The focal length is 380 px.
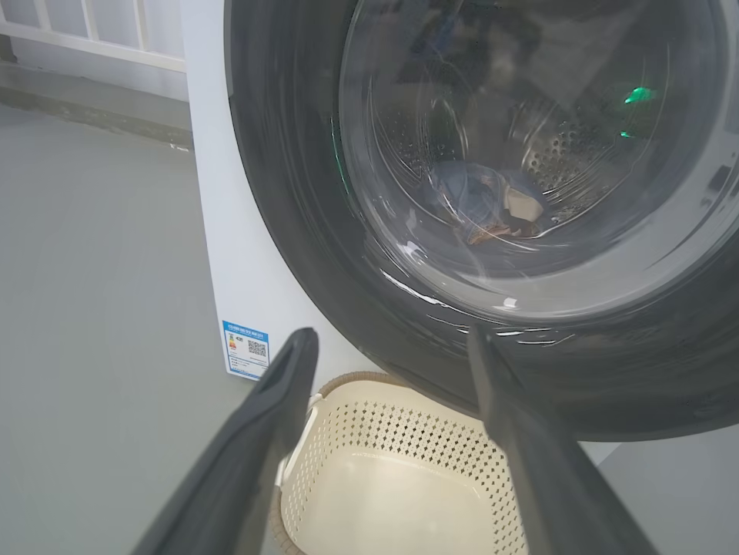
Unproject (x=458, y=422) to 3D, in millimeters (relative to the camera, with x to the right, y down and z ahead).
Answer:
(112, 182, 467)

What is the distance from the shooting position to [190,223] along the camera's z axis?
32.80 inches

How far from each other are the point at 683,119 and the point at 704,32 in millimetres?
64

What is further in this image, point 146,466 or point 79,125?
point 79,125

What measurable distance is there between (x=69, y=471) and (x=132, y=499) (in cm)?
8.8

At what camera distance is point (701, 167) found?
0.284m

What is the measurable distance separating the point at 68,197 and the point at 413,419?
0.862m

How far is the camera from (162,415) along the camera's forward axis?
0.532 m

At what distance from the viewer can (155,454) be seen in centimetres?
49.1

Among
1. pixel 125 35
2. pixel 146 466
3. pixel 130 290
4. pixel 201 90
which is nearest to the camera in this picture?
pixel 201 90

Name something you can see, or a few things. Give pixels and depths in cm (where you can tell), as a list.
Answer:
- door (389,309)
- blue label (246,348): 52.8 cm
- clothes (488,203)

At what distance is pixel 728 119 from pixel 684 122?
0.030 meters

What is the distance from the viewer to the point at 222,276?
462 millimetres

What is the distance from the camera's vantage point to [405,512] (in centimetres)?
47.3

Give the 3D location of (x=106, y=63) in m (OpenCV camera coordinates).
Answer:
(-0.746, -0.607, 1.081)

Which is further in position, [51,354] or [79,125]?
[79,125]

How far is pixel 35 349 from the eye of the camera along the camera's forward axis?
22.96 inches

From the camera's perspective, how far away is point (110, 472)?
46.7cm
